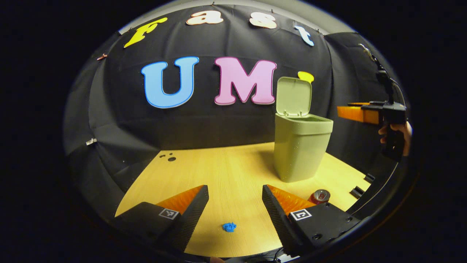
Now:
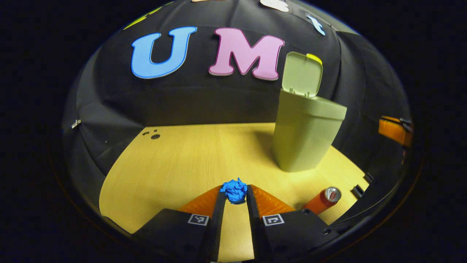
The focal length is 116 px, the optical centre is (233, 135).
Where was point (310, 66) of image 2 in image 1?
[299, 87]
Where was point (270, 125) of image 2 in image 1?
[270, 144]
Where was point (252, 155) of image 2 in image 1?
[257, 171]
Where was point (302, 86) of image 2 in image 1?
[294, 107]
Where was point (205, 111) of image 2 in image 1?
[215, 136]
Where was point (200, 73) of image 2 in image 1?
[207, 103]
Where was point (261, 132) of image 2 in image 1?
[264, 151]
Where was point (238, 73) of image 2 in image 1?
[239, 102]
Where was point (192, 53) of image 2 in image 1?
[198, 84]
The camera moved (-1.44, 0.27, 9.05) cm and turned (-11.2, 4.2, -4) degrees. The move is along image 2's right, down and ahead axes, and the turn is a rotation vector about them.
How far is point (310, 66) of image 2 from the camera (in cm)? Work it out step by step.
Match in image 1: (299, 87)
Lens distortion: too large to triangulate
Depth by eye ≈ 31.6 cm
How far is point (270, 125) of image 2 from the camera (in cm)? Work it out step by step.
Match in image 1: (270, 144)
Lens distortion: small
Without the rotation = (270, 144) rotated by (11.2, -4.2, 4) degrees = (261, 124)
Disparity in x = 261 - 270 = -9 px, too small to triangulate
Depth by eye ≈ 69.6 cm
